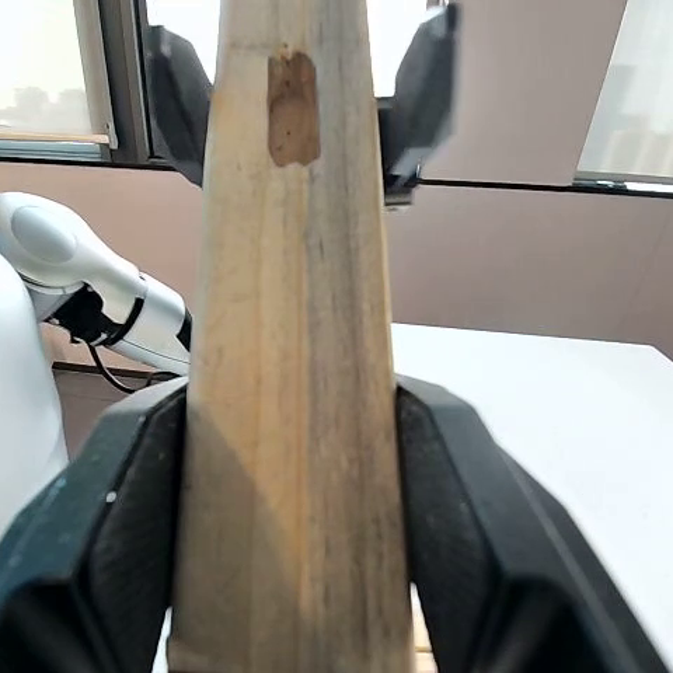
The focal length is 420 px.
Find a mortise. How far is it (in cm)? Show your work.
Position in the image: (293, 105)
Edges: (267, 109), (317, 107)
Size in the image = sqrt((317 - 267)^2 + (109 - 107)^2) = 50 px
Actual size: about 1.2 cm
Depth = focal length * actual size / size in the image = 420 * 1.2 / 50 = 10.1 cm
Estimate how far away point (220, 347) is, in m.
0.086
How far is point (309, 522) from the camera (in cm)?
7.4
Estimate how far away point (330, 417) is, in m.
0.080
